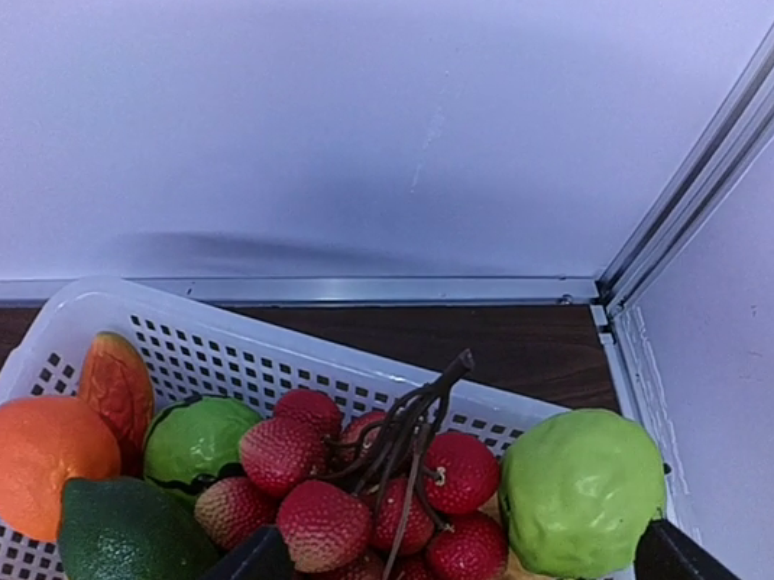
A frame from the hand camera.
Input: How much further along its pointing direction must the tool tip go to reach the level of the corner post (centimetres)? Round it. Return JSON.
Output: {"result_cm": 27}
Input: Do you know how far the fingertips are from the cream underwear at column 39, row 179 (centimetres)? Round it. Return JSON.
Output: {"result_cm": null}
